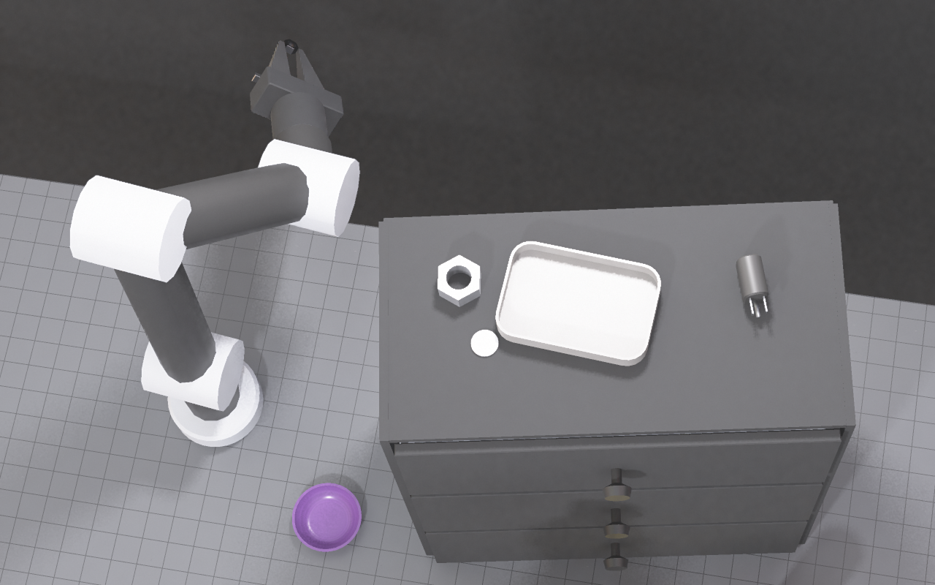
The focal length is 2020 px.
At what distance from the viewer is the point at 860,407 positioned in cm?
235.6

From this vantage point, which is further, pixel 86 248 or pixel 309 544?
pixel 309 544

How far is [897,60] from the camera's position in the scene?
7.671 ft

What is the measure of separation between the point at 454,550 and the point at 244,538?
10.44 inches

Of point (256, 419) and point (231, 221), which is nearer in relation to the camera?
point (231, 221)

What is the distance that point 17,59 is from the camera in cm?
279.4

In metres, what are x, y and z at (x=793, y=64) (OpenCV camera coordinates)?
(0.387, -0.270, 2.395)

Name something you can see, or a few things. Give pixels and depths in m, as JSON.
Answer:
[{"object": "tray", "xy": [578, 303], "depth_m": 1.881}, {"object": "bowl", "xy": [326, 517], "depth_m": 2.351}]

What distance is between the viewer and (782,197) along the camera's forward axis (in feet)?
9.127

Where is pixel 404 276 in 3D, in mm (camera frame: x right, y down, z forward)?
(-60, -15, 1904)

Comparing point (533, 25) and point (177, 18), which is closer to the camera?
point (533, 25)

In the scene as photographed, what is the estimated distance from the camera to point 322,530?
7.696 ft

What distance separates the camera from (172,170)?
3.103m

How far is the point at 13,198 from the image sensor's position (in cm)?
251.5

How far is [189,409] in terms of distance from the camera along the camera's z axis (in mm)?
2372

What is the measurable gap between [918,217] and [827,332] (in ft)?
3.158

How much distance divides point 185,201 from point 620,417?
465 millimetres

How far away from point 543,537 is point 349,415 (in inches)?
12.57
